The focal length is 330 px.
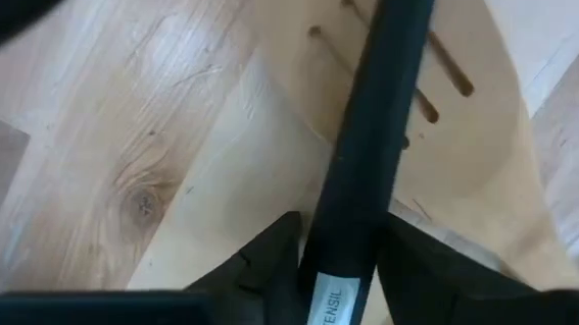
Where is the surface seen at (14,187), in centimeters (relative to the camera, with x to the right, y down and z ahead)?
(-7.7, 0.7, 9.6)

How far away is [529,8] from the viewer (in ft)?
0.292

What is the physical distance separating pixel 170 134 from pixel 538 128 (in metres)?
0.110

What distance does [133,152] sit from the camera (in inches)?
3.72

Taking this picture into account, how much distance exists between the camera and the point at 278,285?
69 millimetres

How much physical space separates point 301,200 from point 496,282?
0.181 feet

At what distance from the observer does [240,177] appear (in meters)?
0.098

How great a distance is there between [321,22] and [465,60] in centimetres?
4.0

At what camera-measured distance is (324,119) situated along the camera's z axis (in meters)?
0.091

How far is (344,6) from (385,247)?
0.063m

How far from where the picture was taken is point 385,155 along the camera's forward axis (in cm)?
8.3

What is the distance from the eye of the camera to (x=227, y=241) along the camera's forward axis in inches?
4.04

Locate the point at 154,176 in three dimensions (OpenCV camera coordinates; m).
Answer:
(-0.039, 0.004, 0.097)

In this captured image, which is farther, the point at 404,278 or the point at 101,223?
the point at 101,223

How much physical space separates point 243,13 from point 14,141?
0.071 meters

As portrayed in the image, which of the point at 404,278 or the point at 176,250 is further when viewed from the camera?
the point at 176,250

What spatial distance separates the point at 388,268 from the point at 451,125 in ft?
0.139

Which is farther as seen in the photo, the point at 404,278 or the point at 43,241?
the point at 43,241

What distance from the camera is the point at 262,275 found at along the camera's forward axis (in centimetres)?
6.4

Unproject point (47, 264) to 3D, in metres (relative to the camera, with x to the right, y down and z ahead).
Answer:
(-0.073, 0.031, 0.102)

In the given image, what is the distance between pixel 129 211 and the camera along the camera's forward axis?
99 millimetres
